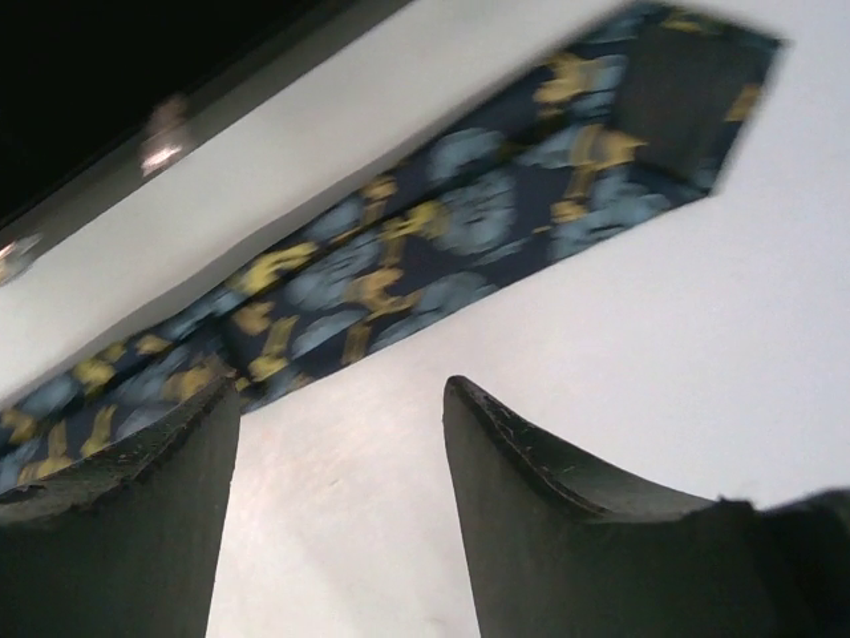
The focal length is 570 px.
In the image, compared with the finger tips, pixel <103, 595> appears lower.
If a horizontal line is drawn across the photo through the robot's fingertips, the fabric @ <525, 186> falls above it.
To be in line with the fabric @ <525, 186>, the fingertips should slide 75 mm right.
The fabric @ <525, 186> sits 231 mm from the camera.
